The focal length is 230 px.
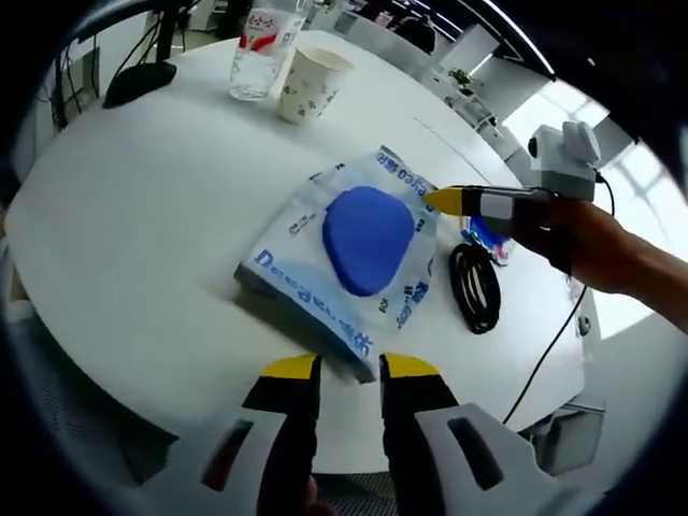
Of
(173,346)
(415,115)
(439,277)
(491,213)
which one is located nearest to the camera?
(173,346)

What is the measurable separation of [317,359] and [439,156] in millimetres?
398

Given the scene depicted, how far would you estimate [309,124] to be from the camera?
0.22m

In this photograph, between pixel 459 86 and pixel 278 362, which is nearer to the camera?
pixel 278 362

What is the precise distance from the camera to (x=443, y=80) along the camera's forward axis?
2142 millimetres

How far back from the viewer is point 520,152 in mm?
1147

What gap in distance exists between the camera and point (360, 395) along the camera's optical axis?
0.13 metres

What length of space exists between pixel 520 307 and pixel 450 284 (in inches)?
8.56

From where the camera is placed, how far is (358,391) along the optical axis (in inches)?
5.07

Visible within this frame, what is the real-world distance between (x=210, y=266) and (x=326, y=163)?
14.1 cm

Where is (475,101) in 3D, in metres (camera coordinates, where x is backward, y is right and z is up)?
(-2.262, 1.742, 2.148)

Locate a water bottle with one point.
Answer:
[260,54]

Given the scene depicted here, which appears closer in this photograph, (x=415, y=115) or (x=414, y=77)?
(x=415, y=115)

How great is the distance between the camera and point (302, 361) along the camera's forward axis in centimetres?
9.2

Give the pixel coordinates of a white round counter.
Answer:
(139,214)

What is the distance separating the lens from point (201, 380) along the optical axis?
0.09 metres

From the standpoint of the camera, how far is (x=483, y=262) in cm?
26.1

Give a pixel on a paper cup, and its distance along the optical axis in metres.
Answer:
[305, 85], 0.164 metres

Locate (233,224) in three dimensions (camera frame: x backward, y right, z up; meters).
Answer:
(-0.135, -0.077, 0.021)

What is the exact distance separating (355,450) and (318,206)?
175mm

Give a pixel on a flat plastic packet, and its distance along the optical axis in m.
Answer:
(305, 245), 0.148 m
